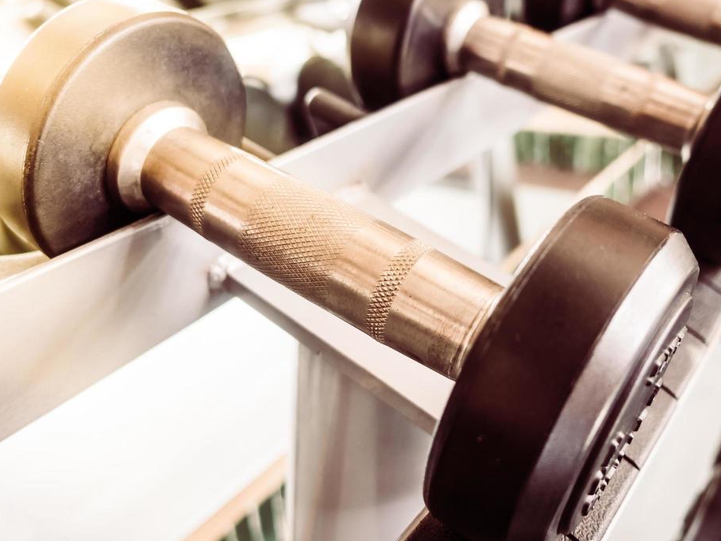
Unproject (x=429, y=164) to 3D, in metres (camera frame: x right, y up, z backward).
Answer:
(0.06, 0.09, -0.61)

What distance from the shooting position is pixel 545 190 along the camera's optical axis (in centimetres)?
214

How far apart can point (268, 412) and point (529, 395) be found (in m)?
0.90

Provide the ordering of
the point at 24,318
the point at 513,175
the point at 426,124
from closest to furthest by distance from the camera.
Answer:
the point at 24,318, the point at 426,124, the point at 513,175

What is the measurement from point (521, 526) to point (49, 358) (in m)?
0.24

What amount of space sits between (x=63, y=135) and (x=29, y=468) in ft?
2.00

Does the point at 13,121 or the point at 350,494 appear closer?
the point at 13,121

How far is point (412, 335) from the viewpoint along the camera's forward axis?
1.04 ft

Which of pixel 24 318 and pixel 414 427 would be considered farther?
pixel 414 427

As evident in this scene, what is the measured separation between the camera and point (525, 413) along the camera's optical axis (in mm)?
262

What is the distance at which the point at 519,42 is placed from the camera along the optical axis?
58 centimetres

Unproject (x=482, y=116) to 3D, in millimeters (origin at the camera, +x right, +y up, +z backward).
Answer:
(115, 144, -673)

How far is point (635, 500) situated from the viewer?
1292 mm

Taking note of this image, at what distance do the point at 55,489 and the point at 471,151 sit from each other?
625 millimetres

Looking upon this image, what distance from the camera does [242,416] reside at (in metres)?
1.08

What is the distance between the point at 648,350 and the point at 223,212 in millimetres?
210

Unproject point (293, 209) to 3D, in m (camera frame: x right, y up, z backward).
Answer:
(-0.03, 0.03, -0.35)

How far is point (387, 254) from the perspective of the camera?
1.08 feet

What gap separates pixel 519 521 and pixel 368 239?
14 centimetres

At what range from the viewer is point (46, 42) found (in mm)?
359

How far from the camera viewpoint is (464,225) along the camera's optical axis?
1.69 m

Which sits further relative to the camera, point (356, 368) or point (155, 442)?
point (155, 442)

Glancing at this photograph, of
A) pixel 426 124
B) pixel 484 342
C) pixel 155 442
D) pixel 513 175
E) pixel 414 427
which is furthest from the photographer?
pixel 513 175
